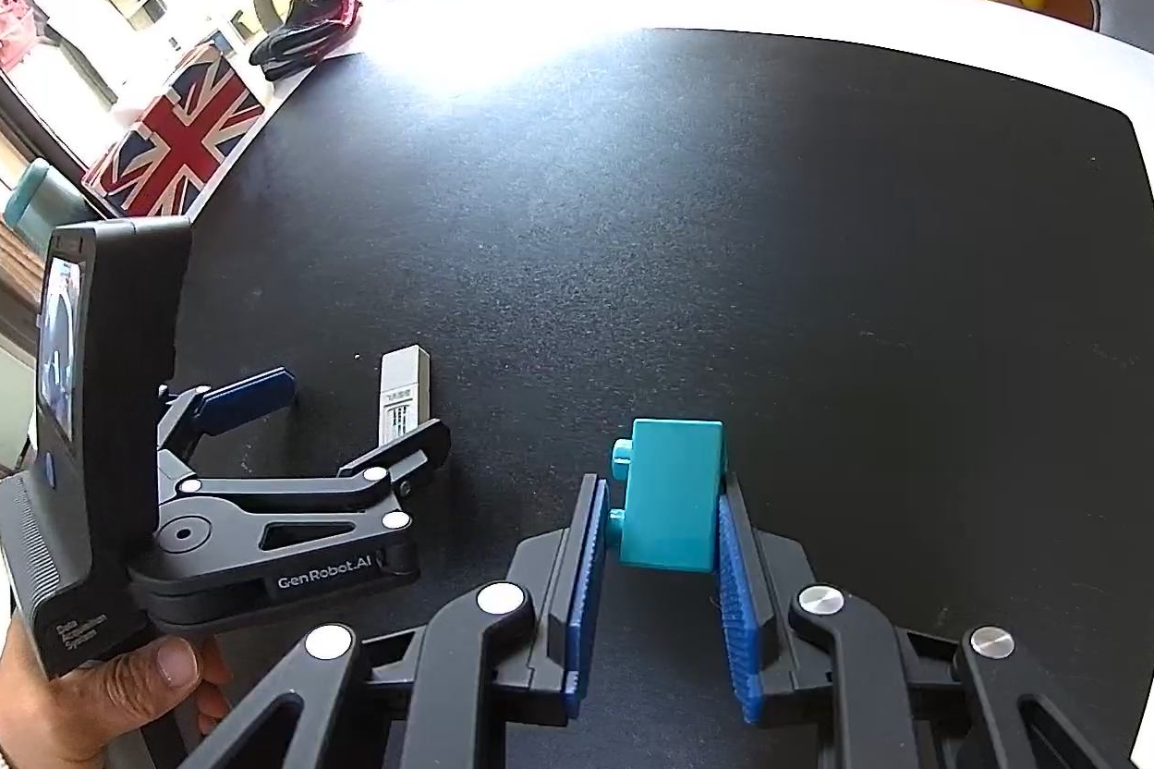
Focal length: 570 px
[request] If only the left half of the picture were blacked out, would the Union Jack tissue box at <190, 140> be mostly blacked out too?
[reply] yes
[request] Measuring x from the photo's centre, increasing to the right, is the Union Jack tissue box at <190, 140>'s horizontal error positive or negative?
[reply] negative
